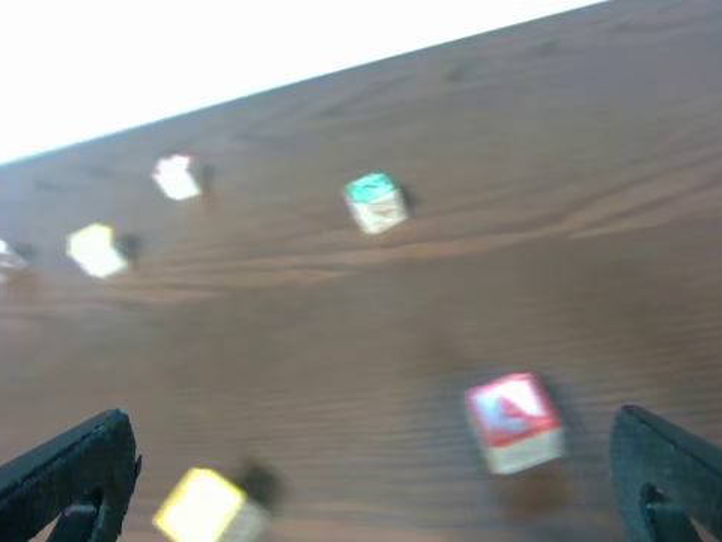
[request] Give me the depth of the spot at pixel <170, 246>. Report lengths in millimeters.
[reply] 434 mm
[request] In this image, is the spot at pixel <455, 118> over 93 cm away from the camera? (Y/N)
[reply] N
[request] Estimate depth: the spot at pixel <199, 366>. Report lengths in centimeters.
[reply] 32.8 cm
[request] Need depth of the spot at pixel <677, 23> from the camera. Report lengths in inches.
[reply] 17.5 in
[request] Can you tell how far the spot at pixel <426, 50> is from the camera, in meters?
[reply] 0.558 m
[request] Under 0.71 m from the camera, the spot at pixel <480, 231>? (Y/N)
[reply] Y
